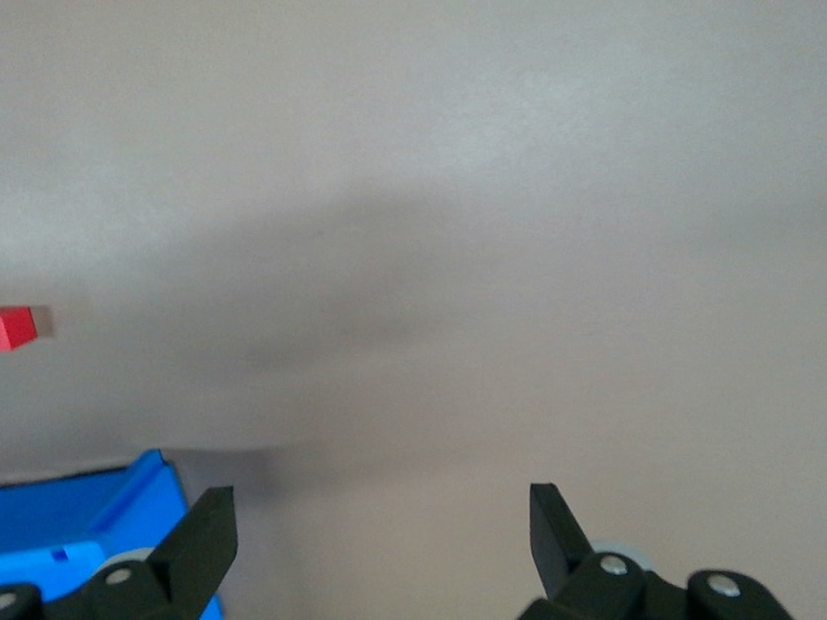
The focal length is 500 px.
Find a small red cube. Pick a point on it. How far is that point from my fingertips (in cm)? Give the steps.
Where the fingertips would meet: at (383, 493), depth ≈ 16.4 cm
Small red cube: at (18, 330), depth ≈ 50.0 cm
Ahead = object depth - fingertip depth = 50.0 - 16.4 = 33.6 cm
Right of the fingertips ≈ -39.1 cm
Down from the fingertips ≈ -4.2 cm
Straight-line distance = √(ahead² + right² + down²) = √(33.6² + (-39.1)² + (-4.2)²) = 51.7 cm
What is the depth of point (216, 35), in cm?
43.9
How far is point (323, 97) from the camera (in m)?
0.451
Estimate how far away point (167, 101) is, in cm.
45.5
